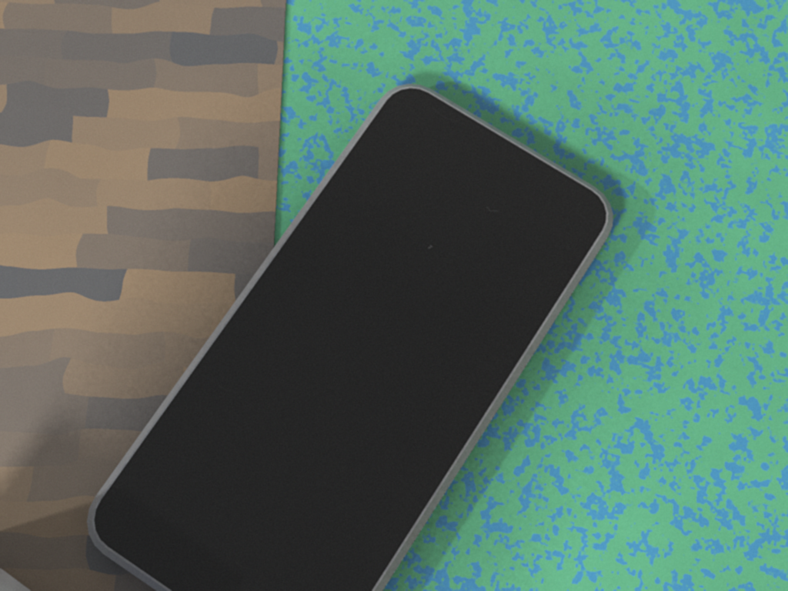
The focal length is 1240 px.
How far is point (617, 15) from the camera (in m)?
0.339
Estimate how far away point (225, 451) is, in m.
0.295
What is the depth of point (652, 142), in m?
0.328
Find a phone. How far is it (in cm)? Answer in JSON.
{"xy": [355, 362], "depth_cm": 30.1}
